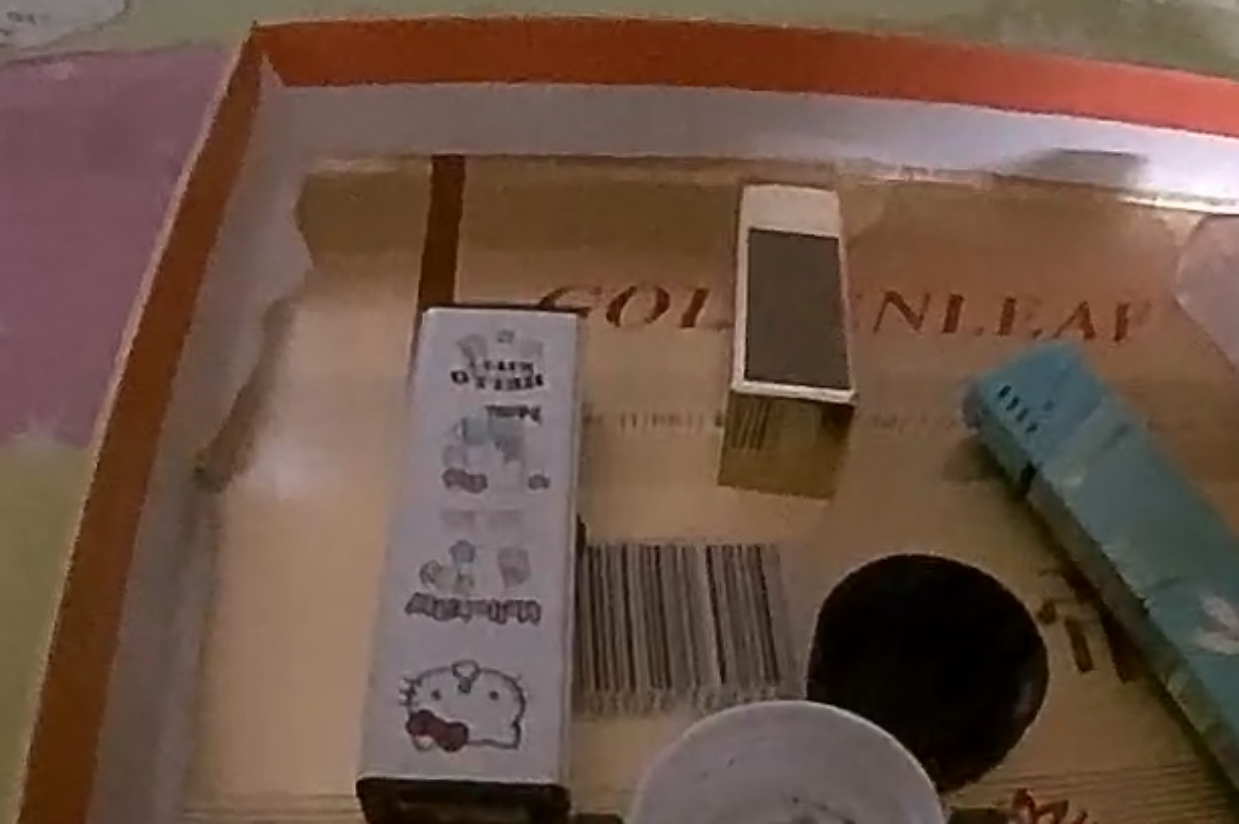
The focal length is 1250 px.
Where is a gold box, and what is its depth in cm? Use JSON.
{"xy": [791, 338], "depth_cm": 17.8}
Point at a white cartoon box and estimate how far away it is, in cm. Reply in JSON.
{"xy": [482, 572], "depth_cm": 15.1}
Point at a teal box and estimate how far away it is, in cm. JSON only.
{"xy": [1161, 602], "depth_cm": 16.9}
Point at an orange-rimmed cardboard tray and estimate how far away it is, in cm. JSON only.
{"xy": [868, 65], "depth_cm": 22.6}
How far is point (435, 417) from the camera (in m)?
0.164
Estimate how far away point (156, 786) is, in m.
0.136
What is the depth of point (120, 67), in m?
0.240
